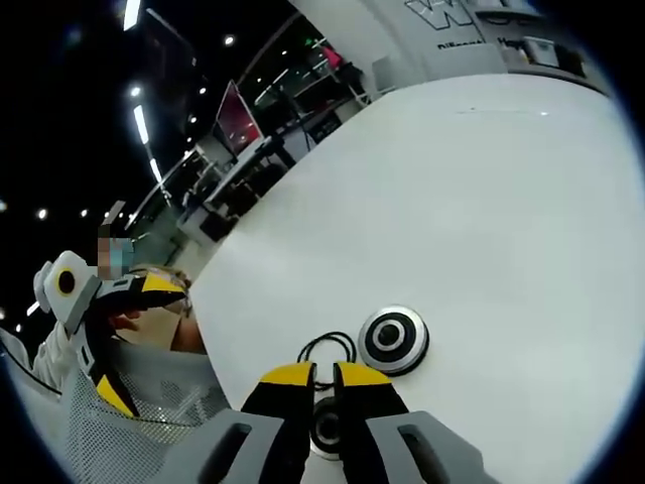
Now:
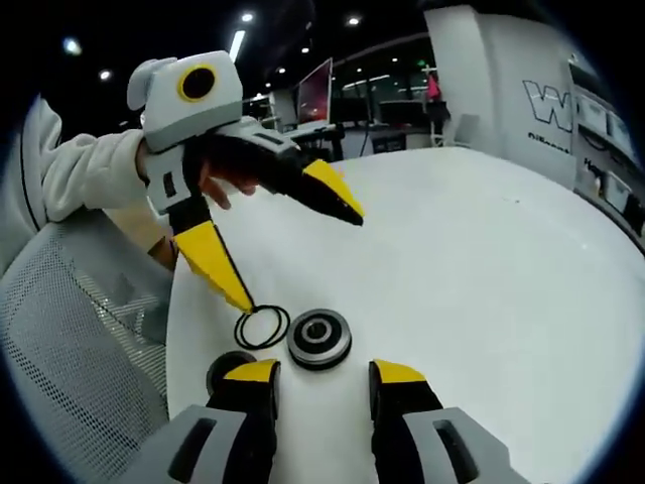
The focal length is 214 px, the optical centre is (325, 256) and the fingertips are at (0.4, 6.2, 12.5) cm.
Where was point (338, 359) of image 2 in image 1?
[421, 356]
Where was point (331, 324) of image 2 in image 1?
[399, 322]
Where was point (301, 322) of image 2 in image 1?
[368, 333]
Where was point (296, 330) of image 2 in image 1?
[367, 343]
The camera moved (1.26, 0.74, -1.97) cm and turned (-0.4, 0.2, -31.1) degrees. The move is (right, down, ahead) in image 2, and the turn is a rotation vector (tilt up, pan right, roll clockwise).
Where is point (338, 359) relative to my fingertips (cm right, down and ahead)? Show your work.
Match in image 1: (421, 356)
Lens distortion: too large to triangulate
Depth by eye ≈ 12.6 cm
Right of the camera ≈ 0.8 cm
Down from the camera ≈ 6.7 cm
From the fingertips = (right, down, depth) − fingertips = (0.8, 6.7, 12.6) − (0.4, 6.2, 12.5) = (0.4, 0.5, 0.1) cm
If I closed now, would that point be between the fingertips? yes
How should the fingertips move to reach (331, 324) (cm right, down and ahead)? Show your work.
Match in image 1: (399, 322)
Lens distortion: small
Corrected for the turn = (399, 322) rotated by (0.4, -0.2, 31.1) degrees = (354, 349)
Shift in y = 349 − 324 = 25 px
Pixels from centre = 349 − 256 = 93 px
Depth = (focal length × move down − pixels from centre × move ahead) ÷ shift = (214 × 0.74 − 93 × (-1.97)) ÷ 25 = (158.36 − (-183.21)) ÷ 25 = 341.57 ÷ 25 = 13.7 cm
Right of the camera ≈ 0.4 cm
Down from the camera ≈ 4.5 cm
From the fingertips = (right, down, depth) − fingertips = (0.4, 4.5, 13.7) − (0.4, 6.2, 12.5) = (0.0, -1.7, 1.2) cm
If I closed now, would that point be between the fingertips? maybe
